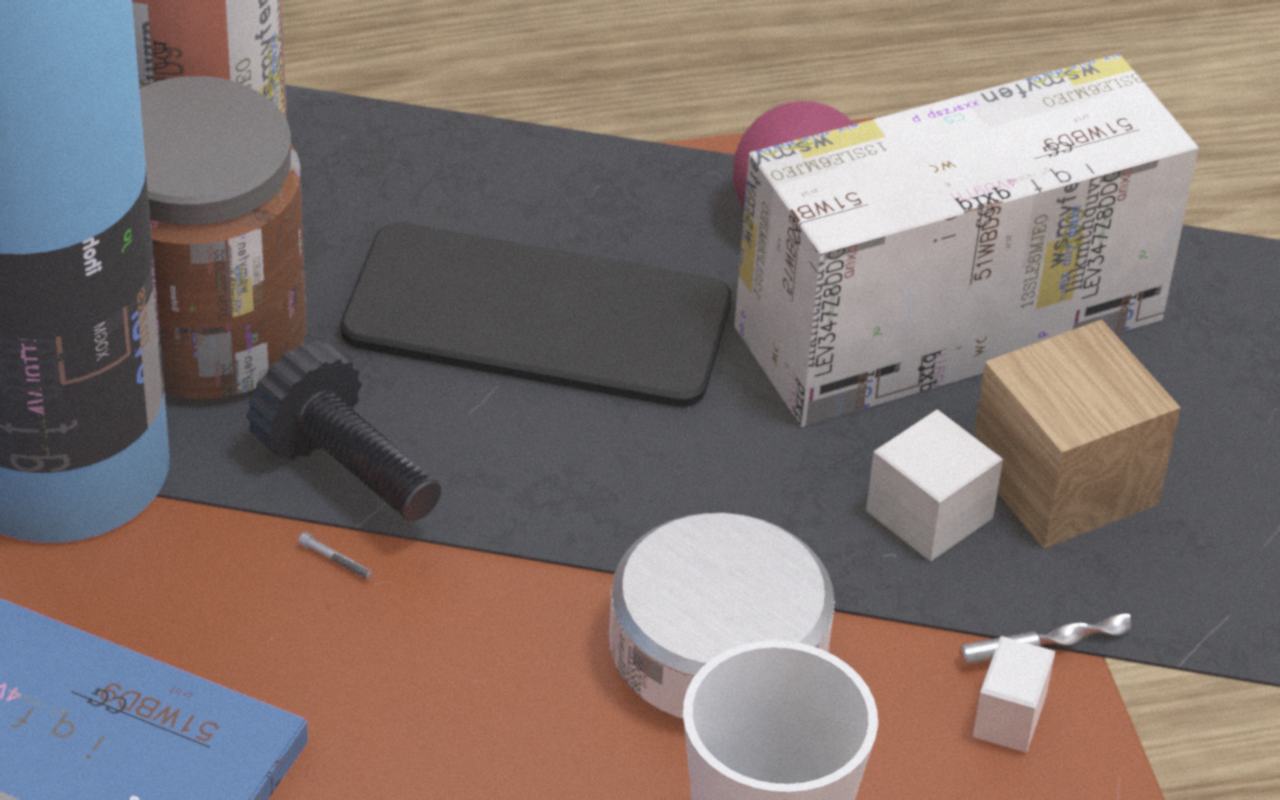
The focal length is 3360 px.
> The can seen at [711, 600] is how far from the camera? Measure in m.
1.27
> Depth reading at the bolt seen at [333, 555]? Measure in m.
1.33
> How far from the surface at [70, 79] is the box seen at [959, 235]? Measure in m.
0.37
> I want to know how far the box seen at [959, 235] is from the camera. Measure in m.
1.35
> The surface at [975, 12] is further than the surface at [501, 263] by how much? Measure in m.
1.19
